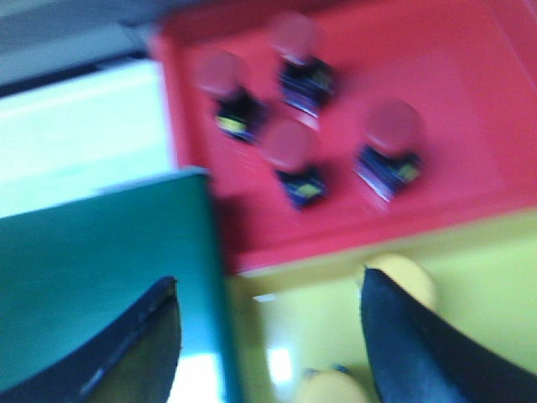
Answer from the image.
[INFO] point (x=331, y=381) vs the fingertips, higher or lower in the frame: lower
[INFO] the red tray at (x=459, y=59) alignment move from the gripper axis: 16.5 cm right, then 5.2 cm up
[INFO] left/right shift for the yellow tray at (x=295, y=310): 1.8 cm right
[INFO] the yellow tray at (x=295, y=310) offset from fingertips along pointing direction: 16.3 cm
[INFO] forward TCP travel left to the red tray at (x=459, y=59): 28.8 cm
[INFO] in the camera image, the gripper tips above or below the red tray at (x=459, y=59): below
